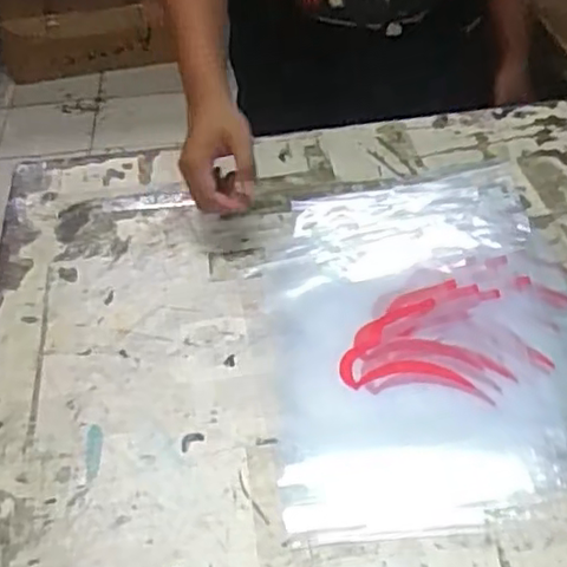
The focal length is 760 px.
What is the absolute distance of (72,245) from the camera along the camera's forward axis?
81.4 centimetres

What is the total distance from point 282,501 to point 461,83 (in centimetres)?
80.5

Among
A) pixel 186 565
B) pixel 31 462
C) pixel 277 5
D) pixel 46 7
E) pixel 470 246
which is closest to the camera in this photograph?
pixel 186 565

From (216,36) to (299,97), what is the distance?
159 millimetres

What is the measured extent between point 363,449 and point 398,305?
0.159 metres

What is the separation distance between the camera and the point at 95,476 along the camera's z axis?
62.3cm

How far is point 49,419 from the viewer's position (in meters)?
0.662

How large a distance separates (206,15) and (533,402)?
648 millimetres

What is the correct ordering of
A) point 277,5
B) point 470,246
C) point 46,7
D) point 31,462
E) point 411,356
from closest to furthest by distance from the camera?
point 31,462
point 411,356
point 470,246
point 277,5
point 46,7

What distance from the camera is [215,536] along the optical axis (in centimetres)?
58.6

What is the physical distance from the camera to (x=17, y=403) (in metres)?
0.674

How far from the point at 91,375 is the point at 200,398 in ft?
0.348

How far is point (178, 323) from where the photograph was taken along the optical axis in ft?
2.420

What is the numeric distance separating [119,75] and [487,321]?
1.943m

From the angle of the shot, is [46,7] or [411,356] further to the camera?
[46,7]

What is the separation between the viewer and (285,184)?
89.0 cm

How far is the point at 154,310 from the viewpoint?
29.44 inches

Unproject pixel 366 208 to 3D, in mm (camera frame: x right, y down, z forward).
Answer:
(90, -81, 817)

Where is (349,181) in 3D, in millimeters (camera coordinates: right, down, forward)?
(76, -119, 878)

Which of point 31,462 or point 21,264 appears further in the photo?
point 21,264

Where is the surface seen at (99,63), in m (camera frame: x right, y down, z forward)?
(-0.593, -0.711, 2.408)

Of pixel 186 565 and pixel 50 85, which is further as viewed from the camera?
pixel 50 85

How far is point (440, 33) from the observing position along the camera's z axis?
1.057 meters
